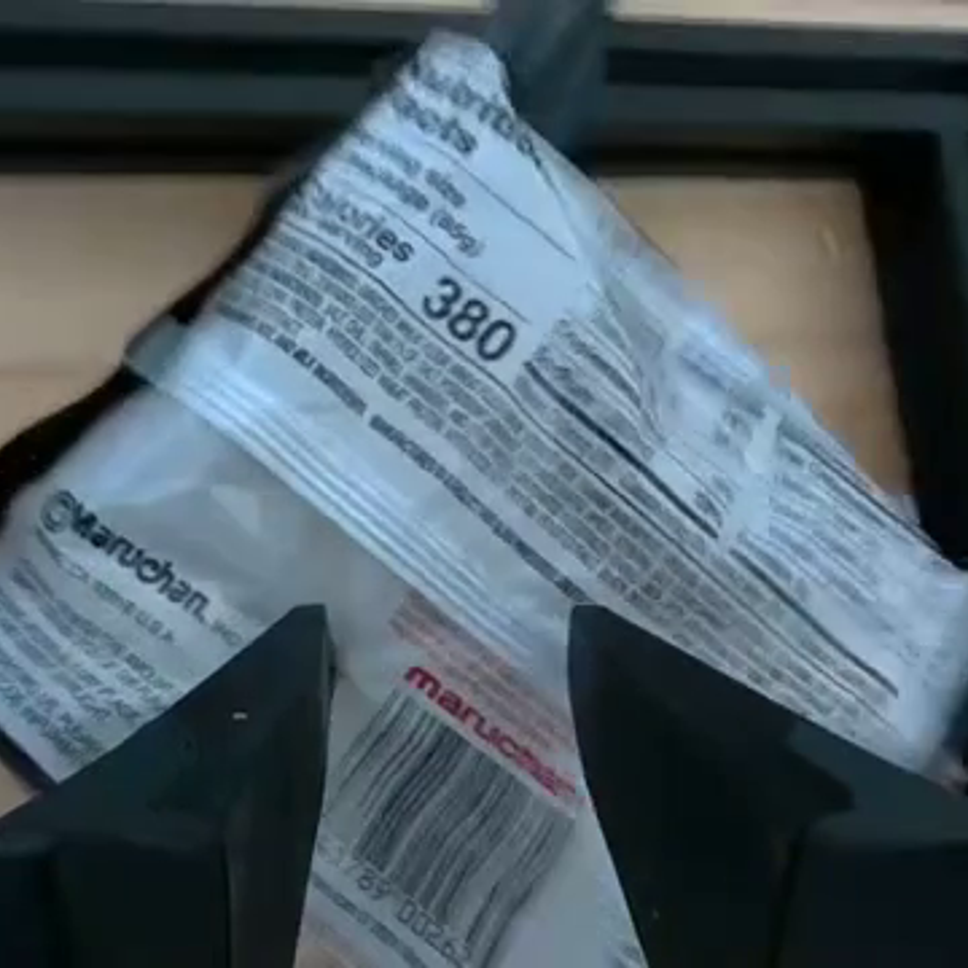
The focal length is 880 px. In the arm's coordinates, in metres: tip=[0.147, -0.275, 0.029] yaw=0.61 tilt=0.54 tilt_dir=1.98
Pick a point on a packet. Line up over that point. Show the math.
Packet: pixel (450, 439)
Spot straight below the gripper: (443, 641)
Error right in the picture ≈ 0.000 m
Error up in the picture ≈ 0.027 m
Picture right, in the arm's axes = (cos(yaw), sin(yaw)) = (cos(0.61), sin(0.61)) = (0.820, 0.573)
Picture up, in the arm's axes = (-sin(yaw), cos(yaw)) = (-0.573, 0.820)
Move = error right · picture right + error up · picture up = 0.000 · (0.820, 0.573) + 0.027 · (-0.573, 0.820) = (-0.015, 0.022) m
Goal = tip + move = (0.147, -0.275) + (-0.015, 0.022) = (0.132, -0.253) m
Distance to move = √((-0.015)² + 0.022²) = 0.027 m
Lined up to begin with (within 0.02 m)? 0.027 ≥ 0.02, so no
